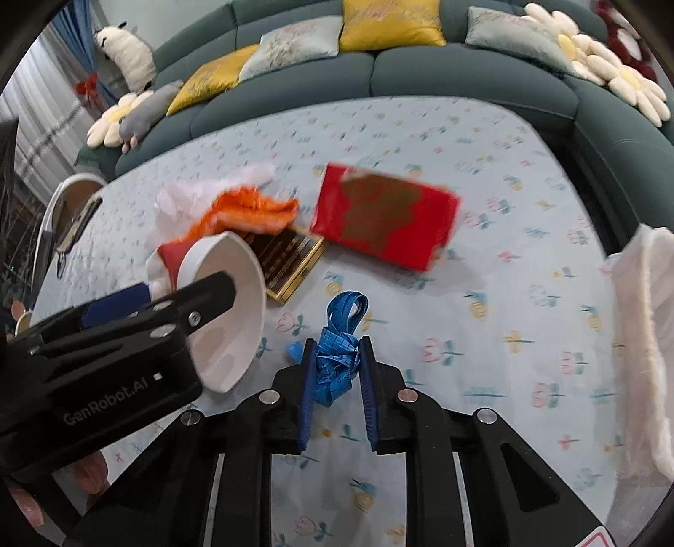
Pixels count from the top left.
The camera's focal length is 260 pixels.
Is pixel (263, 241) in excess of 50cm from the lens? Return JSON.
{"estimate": false}

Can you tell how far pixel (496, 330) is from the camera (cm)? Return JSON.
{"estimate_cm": 13.7}

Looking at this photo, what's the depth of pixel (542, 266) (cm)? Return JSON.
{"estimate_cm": 14.7}

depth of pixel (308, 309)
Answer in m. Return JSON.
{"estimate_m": 0.176}

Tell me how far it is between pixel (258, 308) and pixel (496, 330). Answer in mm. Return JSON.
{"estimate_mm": 144}

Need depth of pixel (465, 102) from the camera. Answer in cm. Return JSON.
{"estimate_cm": 28.4}

